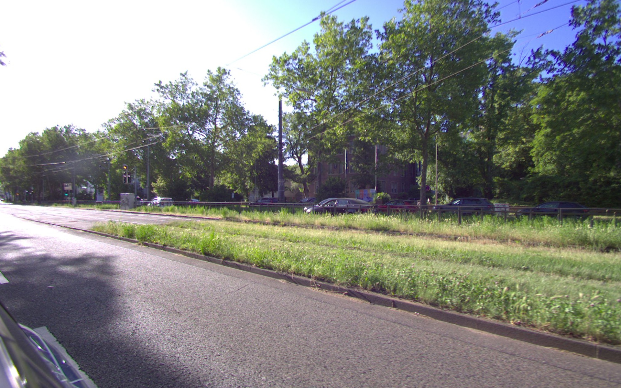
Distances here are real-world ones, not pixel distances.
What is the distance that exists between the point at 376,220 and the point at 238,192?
52064mm

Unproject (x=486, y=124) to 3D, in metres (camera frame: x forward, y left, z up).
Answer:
(39.86, -22.31, 8.17)

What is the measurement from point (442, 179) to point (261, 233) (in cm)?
3171

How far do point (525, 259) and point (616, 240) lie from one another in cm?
355

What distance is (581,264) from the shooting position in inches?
236

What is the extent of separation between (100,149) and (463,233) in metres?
71.7

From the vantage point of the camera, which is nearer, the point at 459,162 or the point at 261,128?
the point at 459,162

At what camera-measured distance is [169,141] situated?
41.1 meters

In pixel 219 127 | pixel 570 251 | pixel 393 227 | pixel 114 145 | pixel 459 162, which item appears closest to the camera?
pixel 570 251

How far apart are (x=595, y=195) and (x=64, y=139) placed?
95968 mm

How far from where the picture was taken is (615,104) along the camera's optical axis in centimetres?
1606

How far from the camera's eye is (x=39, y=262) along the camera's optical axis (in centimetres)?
755

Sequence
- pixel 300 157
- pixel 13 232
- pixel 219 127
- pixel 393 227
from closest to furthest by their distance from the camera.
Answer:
pixel 393 227 → pixel 13 232 → pixel 219 127 → pixel 300 157

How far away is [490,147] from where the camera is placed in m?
37.4

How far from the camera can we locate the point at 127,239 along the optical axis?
10.6 m

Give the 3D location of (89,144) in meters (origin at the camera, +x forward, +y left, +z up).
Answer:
(65.75, 43.99, 9.70)

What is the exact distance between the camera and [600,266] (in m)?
5.63

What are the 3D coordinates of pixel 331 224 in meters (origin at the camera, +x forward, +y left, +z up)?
(13.86, -1.10, -1.32)

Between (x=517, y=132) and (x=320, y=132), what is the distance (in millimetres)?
26363

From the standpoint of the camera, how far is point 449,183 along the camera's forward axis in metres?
37.4

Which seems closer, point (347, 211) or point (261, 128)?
point (347, 211)

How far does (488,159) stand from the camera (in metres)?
38.4

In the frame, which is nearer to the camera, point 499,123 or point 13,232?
point 13,232
